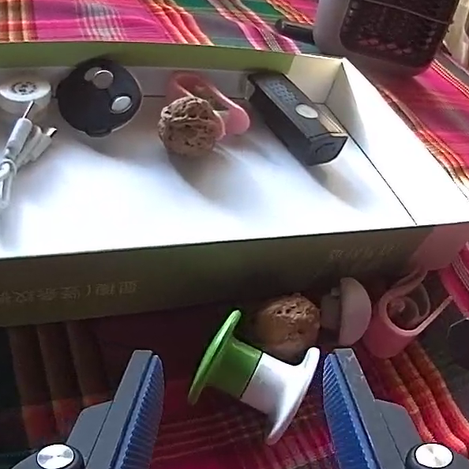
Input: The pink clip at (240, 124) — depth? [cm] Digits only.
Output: 25.4
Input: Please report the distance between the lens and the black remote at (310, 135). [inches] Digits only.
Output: 9.7
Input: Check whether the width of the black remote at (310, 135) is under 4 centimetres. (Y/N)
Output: Y
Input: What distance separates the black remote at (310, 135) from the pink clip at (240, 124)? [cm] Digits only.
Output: 3.8
